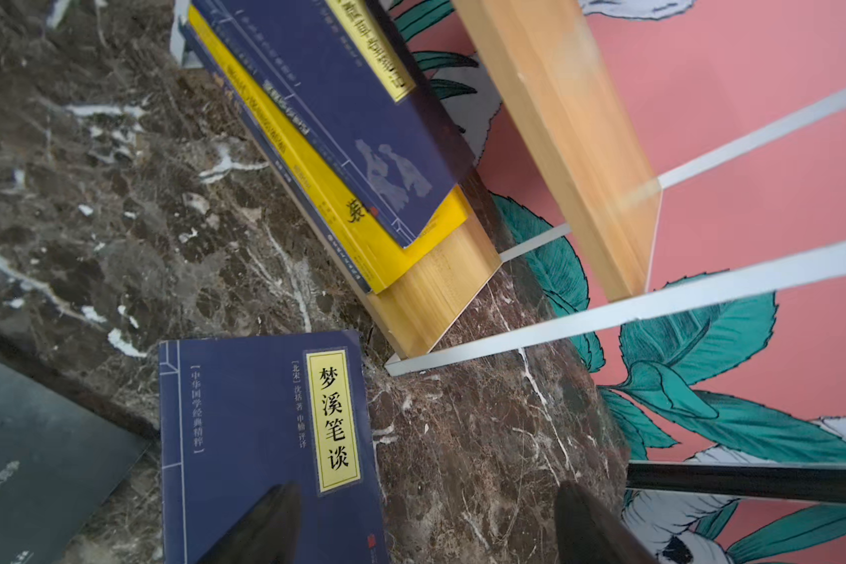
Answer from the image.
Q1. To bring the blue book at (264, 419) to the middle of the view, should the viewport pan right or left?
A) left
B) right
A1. A)

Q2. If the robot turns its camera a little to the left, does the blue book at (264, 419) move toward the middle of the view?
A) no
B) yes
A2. B)

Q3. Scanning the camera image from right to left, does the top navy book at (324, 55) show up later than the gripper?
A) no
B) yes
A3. B)

